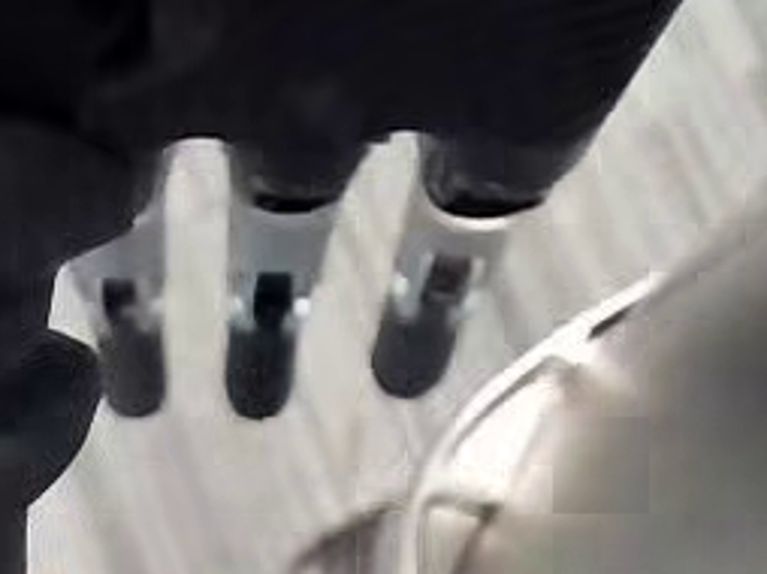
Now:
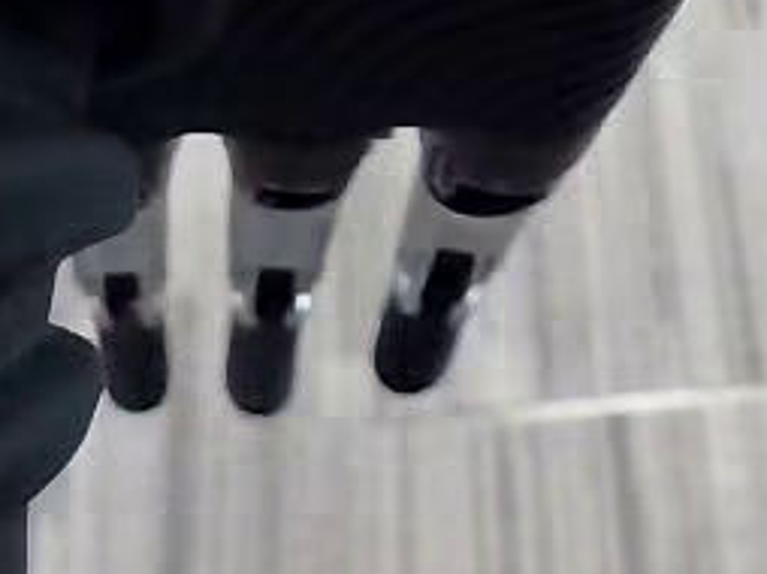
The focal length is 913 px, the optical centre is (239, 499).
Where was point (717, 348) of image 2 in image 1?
hidden
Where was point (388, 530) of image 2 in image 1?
hidden
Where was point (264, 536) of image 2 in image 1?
hidden
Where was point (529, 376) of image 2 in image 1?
hidden
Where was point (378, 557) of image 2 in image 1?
hidden
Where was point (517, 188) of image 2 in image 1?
on the gripper
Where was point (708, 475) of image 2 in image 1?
hidden
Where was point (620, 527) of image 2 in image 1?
hidden
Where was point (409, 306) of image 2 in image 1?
on the gripper
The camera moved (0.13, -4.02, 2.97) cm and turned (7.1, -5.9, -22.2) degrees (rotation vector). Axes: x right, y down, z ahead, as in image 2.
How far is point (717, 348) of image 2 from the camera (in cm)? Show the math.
Match in image 1: hidden, so can't triangulate
Depth ≈ 63.8 cm
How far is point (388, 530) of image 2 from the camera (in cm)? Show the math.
Match in image 1: hidden, so can't triangulate
Depth ≈ 61.0 cm
